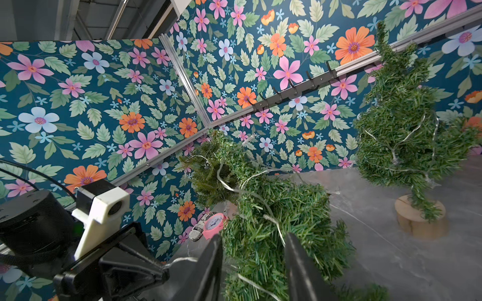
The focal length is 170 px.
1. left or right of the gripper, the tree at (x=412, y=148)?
Right.
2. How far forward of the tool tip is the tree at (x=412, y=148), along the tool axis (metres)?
0.241 metres.
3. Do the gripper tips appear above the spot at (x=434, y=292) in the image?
Yes.
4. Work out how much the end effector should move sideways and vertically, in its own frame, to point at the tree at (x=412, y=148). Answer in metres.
Right by 0.325 metres; down by 0.067 metres.
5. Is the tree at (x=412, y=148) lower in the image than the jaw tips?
No.
